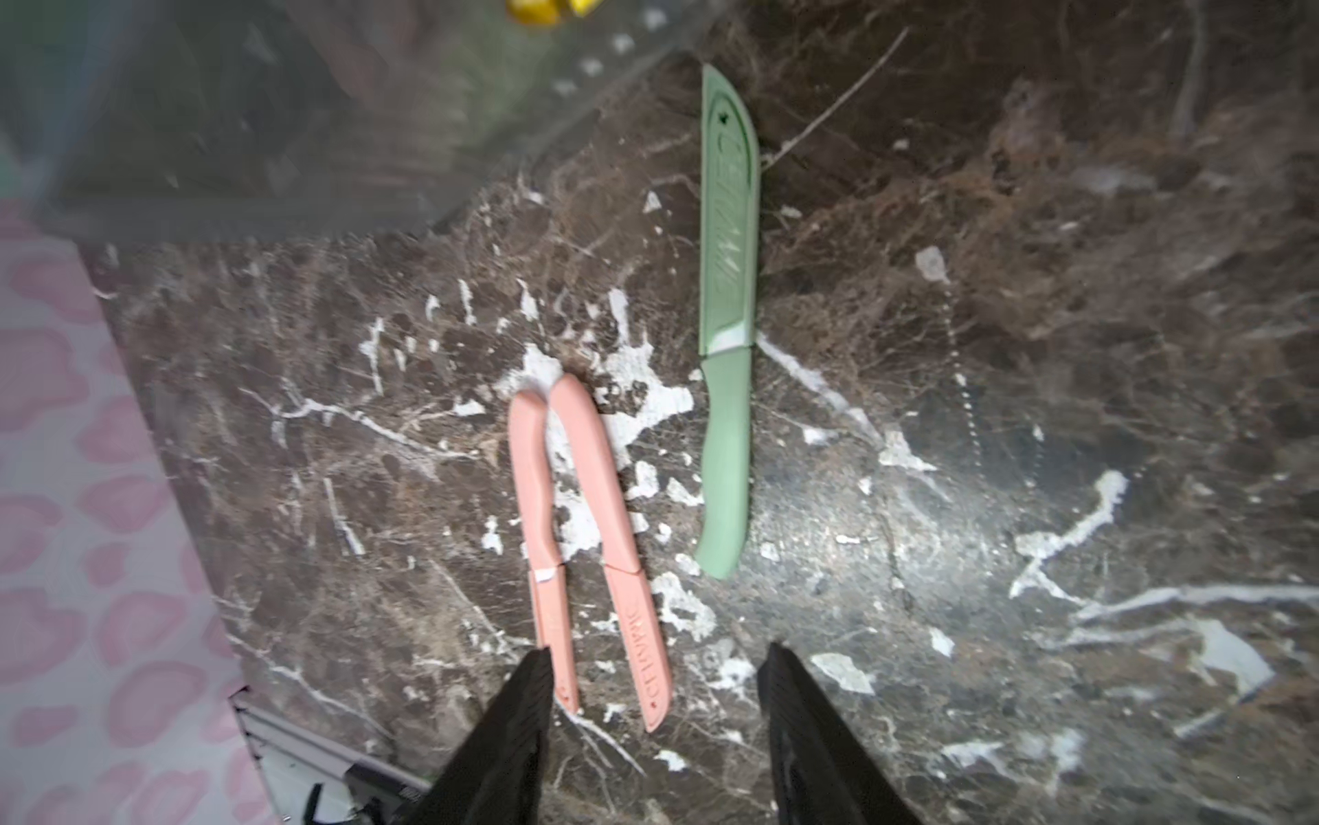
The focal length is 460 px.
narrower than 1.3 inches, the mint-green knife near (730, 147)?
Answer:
yes
